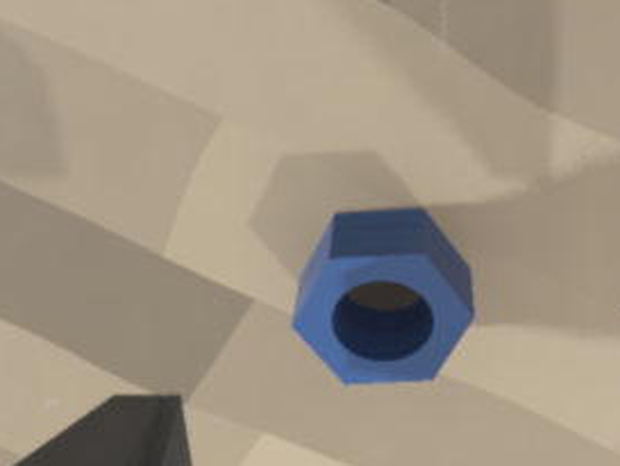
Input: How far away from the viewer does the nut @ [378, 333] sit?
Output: 174 millimeters.
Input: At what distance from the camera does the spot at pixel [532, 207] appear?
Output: 165 millimeters.
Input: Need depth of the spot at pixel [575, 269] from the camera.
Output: 171 millimeters.
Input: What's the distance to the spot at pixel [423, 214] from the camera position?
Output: 165 millimeters.
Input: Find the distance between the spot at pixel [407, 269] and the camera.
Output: 157 millimeters.
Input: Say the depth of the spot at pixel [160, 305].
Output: 183 millimeters.
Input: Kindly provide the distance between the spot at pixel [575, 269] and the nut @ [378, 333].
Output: 36 millimeters.
